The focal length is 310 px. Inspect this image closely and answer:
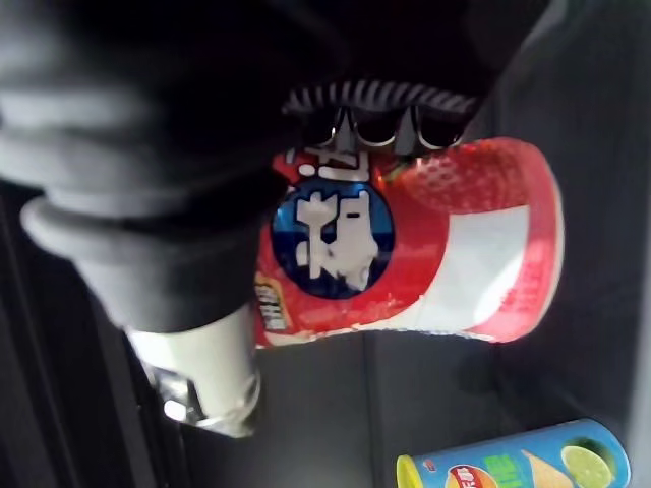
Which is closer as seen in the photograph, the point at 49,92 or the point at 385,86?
the point at 49,92

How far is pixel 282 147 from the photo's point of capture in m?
0.063

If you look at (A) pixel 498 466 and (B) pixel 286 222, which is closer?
(B) pixel 286 222

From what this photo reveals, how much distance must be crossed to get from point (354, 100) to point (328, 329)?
0.064 meters

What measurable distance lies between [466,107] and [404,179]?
0.91 inches

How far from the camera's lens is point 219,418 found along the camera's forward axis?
0.082m

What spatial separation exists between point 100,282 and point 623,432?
1.442 feet

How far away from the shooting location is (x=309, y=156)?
8.8 cm

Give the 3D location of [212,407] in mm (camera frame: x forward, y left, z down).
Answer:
(80, 27, 39)

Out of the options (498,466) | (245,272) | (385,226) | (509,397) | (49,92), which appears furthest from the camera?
(509,397)

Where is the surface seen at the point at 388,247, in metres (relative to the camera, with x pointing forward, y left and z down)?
(0.089, -0.021, -0.002)

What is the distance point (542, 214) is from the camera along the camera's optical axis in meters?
0.084

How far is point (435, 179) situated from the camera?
89 millimetres

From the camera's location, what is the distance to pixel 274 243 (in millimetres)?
85

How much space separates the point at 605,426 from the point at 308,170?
1.362 feet

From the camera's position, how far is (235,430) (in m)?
0.085

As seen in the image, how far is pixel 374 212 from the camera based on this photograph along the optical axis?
3.48 inches

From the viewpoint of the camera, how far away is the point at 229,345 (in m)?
0.074

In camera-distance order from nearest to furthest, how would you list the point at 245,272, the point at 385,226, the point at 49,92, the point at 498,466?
the point at 49,92 → the point at 245,272 → the point at 385,226 → the point at 498,466

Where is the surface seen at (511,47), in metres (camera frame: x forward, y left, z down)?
(0.068, -0.043, -0.046)

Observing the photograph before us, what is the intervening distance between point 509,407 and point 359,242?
1.620 feet

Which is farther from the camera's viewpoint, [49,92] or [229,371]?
[229,371]
